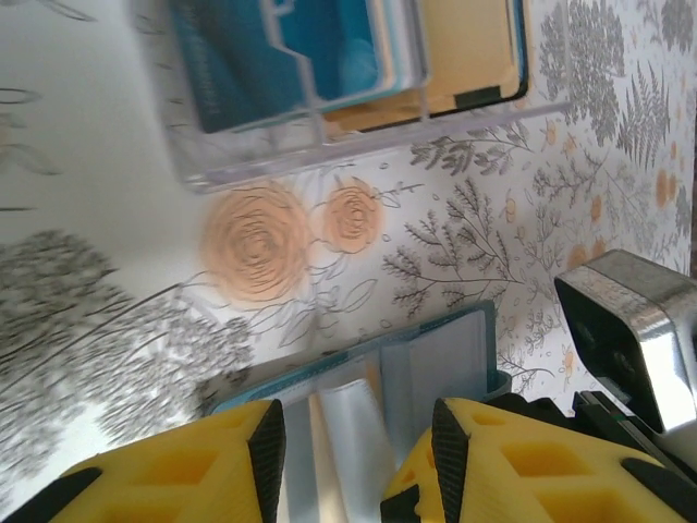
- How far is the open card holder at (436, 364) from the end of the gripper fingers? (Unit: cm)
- The gap from the gripper tips to the open card holder at (436, 364) is around 10.2 centimeters.
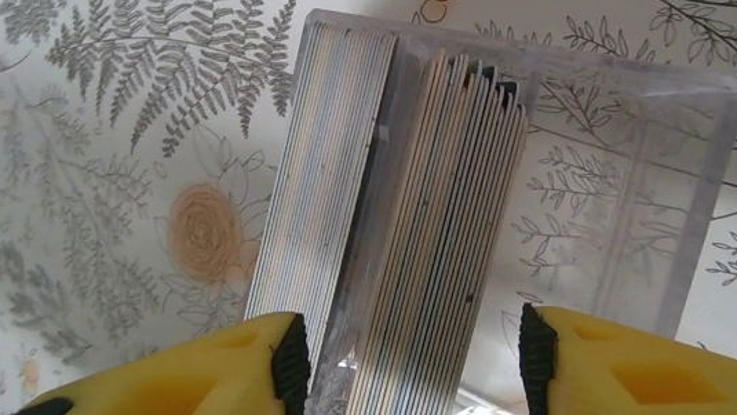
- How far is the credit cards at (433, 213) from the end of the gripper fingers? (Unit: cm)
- The gap from the gripper tips to the credit cards at (433, 213) is around 2.8 centimeters.
